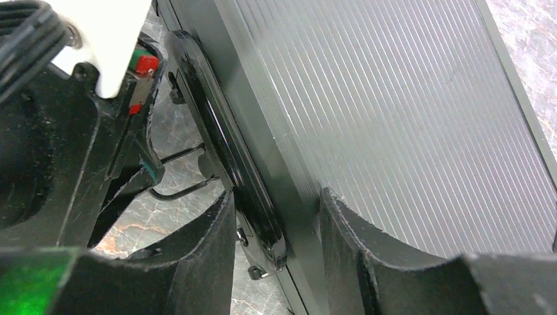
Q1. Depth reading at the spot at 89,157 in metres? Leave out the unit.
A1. 0.094

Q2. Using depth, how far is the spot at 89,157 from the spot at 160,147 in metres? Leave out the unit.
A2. 0.133

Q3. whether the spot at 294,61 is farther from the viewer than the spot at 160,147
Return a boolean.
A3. false

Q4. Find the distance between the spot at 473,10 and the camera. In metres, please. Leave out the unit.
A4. 0.200

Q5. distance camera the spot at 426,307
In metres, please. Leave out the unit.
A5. 0.041

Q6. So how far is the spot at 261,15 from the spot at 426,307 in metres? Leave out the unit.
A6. 0.147

